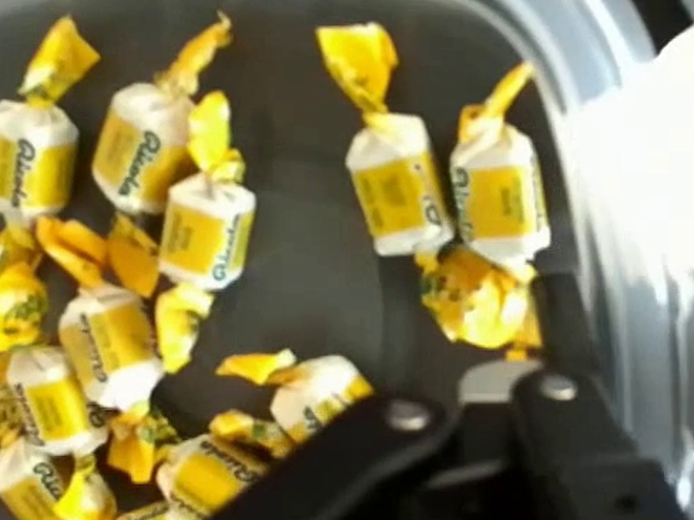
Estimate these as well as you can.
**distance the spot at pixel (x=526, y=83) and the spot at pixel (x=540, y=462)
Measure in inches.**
About 3.4 inches

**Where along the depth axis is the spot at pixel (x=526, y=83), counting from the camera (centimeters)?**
About 17.4 centimeters

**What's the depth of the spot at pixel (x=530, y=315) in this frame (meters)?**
About 0.152 meters

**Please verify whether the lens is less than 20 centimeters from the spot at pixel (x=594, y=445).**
Yep

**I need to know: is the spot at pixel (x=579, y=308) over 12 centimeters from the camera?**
Yep

